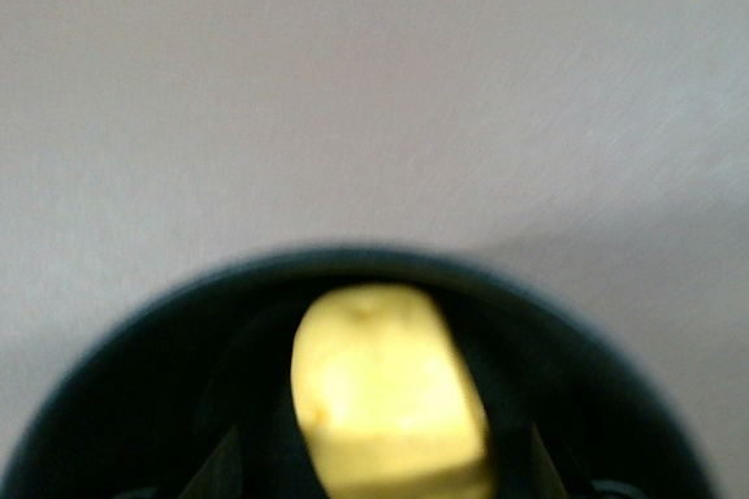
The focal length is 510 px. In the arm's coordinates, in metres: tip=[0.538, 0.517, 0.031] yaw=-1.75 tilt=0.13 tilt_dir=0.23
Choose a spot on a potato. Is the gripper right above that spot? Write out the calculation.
Potato: at (386, 416)
Going straight down, the gripper lands at: (385, 433)
Error right in the picture: about 0.003 m
Error up in the picture: about 0.014 m
Picture right, in the arm's axes = (cos(yaw), sin(yaw)) = (cos(-1.75), sin(-1.75)) = (-0.178, -0.984)
Picture up, in the arm's axes = (-sin(yaw), cos(yaw)) = (0.984, -0.178)
Move = error right * picture right + error up * picture up = 0.003 * (-0.178, -0.984) + 0.014 * (0.984, -0.178) = (0.013, -0.005) m
Target = tip + move = (0.538, 0.517) + (0.013, -0.005) = (0.551, 0.512) m
Length of the move = sqrt(0.013^2 + (-0.005)^2) = 0.014 m
Lined up (within 0.02 m)? 0.014 < 0.02, so yes
